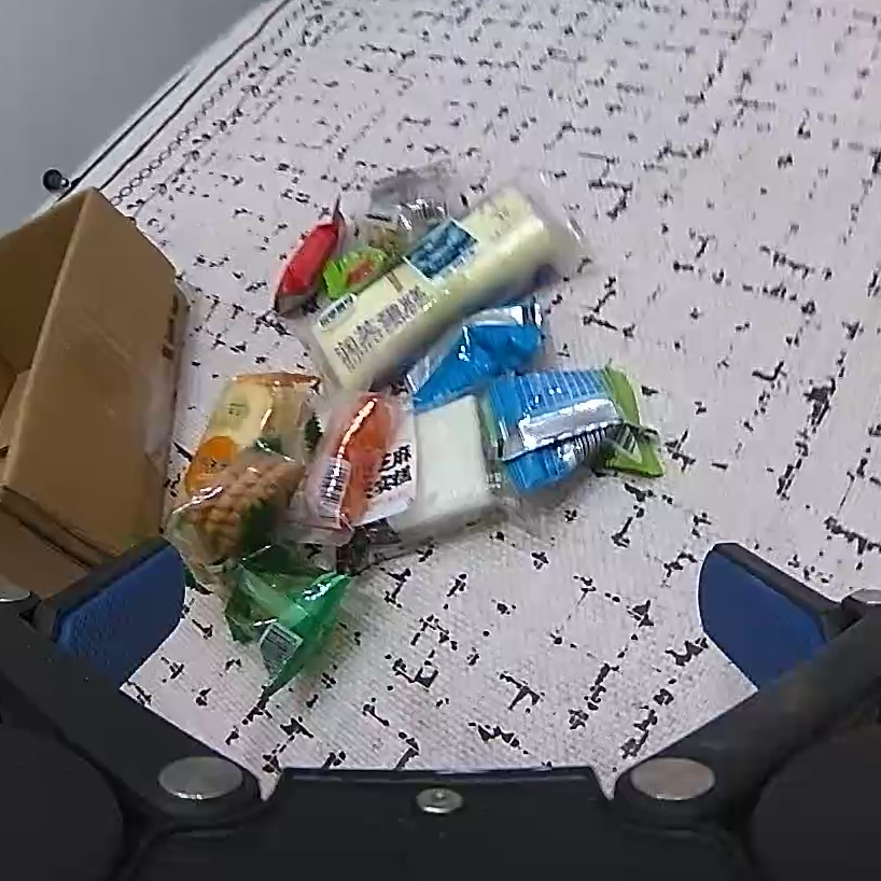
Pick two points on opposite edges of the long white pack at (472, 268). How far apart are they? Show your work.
True span ~ 12.2 cm
Endpoints: (314, 365), (560, 215)
Span in pixels = sqrt((560 - 314)**2 + (365 - 215)**2) = 288 px
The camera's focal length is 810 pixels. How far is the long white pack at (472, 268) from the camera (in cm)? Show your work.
Depth = focal length * true span / span in pixels = 810 * 12.2 / 288 = 34.3 cm
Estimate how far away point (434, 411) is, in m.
0.30
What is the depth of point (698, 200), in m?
0.34
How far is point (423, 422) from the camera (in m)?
0.30
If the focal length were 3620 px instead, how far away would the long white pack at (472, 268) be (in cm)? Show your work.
Depth = focal length * true span / span in pixels = 3620 * 12.2 / 288 = 153.3 cm
